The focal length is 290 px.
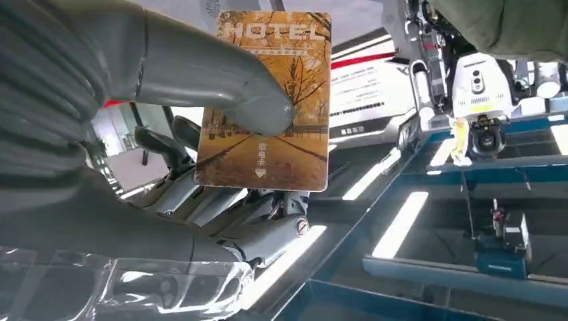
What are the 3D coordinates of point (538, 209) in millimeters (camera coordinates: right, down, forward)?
(2460, 451, 2774)

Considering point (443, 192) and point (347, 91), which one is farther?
point (347, 91)

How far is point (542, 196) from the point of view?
2950 millimetres

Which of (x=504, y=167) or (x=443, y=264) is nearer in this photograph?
(x=443, y=264)

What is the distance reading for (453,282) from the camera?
2133 mm

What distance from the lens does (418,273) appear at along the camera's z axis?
231.5cm

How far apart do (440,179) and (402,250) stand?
1.36 m

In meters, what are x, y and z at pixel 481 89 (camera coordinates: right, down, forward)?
(1.086, -0.410, 1.582)

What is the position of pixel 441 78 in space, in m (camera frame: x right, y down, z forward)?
(0.956, -0.520, 1.755)

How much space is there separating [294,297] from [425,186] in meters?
2.39

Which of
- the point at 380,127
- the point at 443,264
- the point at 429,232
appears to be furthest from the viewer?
the point at 380,127

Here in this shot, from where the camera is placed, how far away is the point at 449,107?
1.77 meters

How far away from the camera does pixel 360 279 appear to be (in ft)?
8.42

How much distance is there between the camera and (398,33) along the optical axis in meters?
3.01

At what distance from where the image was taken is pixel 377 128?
7.08 meters

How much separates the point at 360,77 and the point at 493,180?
4.29m

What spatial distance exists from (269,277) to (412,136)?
12.439ft

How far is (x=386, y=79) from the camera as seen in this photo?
22.112ft

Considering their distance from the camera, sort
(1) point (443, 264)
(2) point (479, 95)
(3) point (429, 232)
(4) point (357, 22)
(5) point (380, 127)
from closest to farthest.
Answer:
(2) point (479, 95)
(1) point (443, 264)
(3) point (429, 232)
(4) point (357, 22)
(5) point (380, 127)

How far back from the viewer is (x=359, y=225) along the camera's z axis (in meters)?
3.21

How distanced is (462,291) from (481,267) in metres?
0.32

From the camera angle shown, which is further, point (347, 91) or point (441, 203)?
point (347, 91)

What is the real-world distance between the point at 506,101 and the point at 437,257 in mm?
1620
